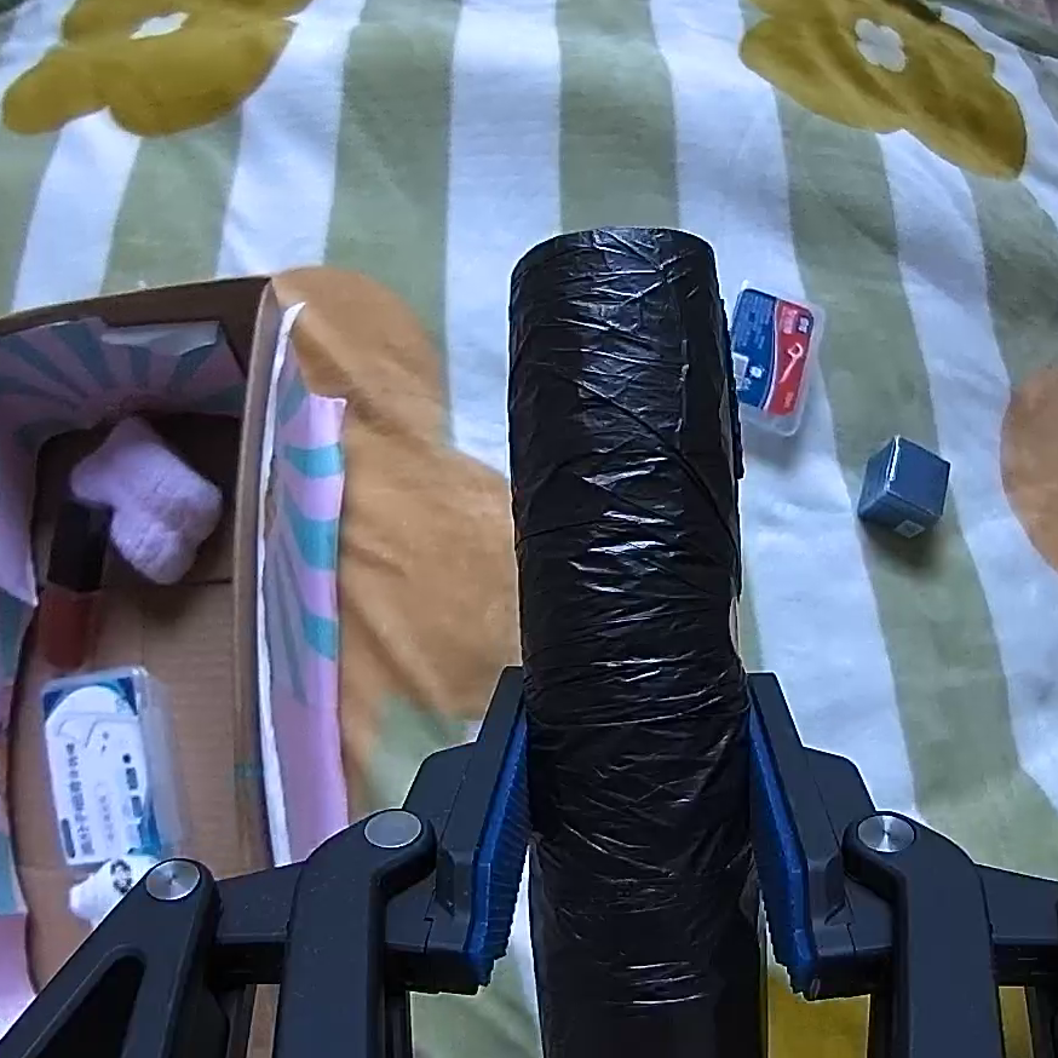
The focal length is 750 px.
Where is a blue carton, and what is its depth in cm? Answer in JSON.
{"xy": [906, 482], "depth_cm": 37.5}
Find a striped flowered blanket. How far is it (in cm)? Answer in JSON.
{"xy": [381, 78], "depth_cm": 39.0}
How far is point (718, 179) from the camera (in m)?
0.425
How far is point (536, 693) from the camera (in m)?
0.100
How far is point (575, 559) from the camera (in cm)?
9.8
